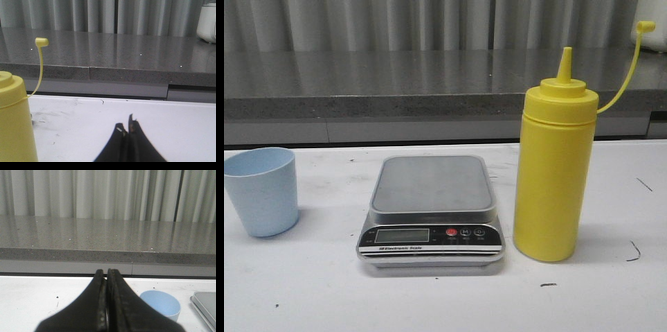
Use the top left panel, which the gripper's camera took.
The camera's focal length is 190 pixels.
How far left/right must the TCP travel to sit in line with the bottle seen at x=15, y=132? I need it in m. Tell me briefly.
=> Roughly 0.141 m left.
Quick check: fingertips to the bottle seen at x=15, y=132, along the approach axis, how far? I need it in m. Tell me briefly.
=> 0.111 m ahead.
